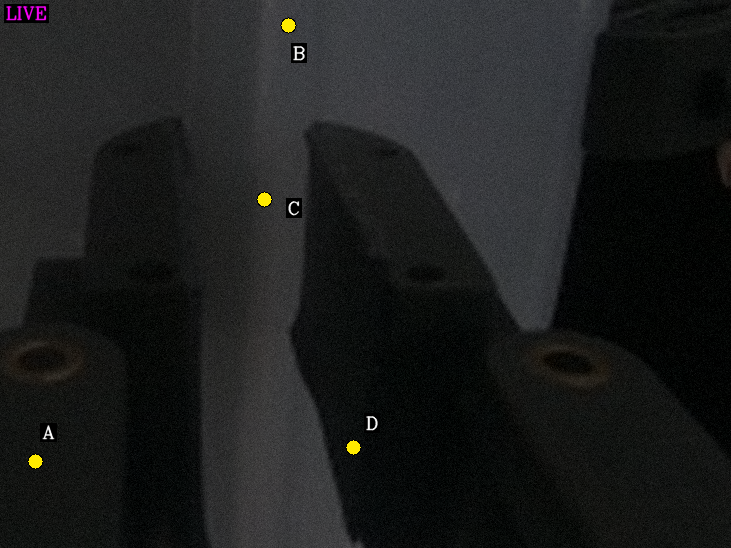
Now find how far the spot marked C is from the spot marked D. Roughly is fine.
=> around 39 millimetres
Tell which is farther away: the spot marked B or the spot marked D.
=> the spot marked B
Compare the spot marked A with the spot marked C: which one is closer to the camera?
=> the spot marked A
